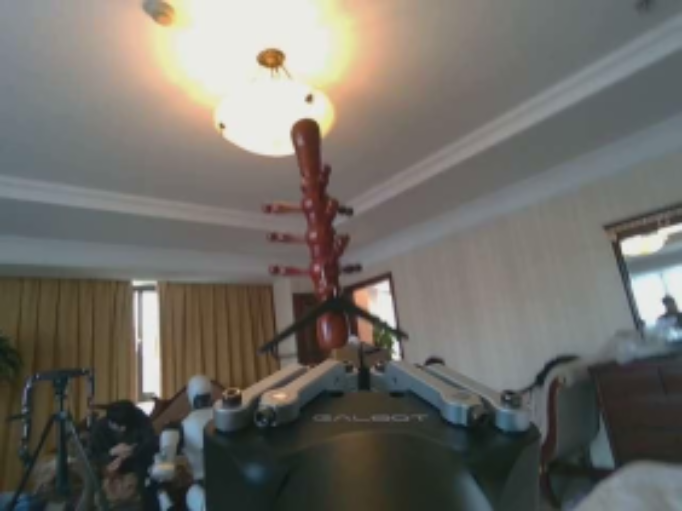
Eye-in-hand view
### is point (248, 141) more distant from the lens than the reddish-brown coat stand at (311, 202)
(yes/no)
yes

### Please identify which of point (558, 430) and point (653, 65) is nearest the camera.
point (653, 65)

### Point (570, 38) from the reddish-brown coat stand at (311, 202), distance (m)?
~2.01 m

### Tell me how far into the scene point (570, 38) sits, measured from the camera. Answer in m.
~2.22 m

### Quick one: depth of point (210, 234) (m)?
~4.24 m

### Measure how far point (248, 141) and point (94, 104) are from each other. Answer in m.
~0.98 m

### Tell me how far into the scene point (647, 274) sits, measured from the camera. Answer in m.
~3.02 m

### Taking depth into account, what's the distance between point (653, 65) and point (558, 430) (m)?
~2.32 m

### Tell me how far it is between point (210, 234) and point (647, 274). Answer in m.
~3.77 m

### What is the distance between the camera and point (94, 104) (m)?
~2.29 m

